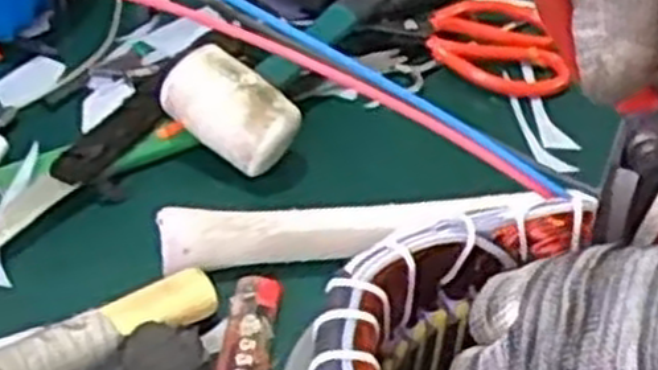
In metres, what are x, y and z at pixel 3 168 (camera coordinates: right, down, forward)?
(-0.172, -0.009, 0.559)

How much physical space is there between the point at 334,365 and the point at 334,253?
26.6cm

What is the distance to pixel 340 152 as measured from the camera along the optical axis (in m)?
0.609

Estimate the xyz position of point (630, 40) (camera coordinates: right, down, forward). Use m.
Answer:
(0.071, -0.034, 0.240)

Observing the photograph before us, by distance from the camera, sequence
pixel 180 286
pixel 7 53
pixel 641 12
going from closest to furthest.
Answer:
pixel 641 12
pixel 180 286
pixel 7 53

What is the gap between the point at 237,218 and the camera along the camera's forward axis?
51.4 centimetres

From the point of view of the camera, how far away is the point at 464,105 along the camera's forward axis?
66.2cm

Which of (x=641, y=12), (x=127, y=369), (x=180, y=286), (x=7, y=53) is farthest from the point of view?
(x=7, y=53)

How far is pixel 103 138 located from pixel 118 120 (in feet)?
0.045

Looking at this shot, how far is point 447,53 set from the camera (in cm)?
67.1

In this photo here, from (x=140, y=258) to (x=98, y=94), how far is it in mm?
128

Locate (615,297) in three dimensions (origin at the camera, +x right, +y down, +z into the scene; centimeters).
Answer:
(6.9, 2.7, 24.8)

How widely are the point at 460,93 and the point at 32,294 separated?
11.58 inches

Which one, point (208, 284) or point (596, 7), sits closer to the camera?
point (596, 7)

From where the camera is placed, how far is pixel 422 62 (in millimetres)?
688

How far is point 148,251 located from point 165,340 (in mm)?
96

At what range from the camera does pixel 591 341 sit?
248 mm

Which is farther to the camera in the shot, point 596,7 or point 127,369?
point 127,369

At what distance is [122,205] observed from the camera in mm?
559

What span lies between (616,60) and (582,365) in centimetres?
7.3

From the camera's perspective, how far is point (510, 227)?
31.9cm

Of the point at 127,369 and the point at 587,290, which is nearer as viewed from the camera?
the point at 587,290

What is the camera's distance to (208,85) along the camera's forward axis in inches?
22.06
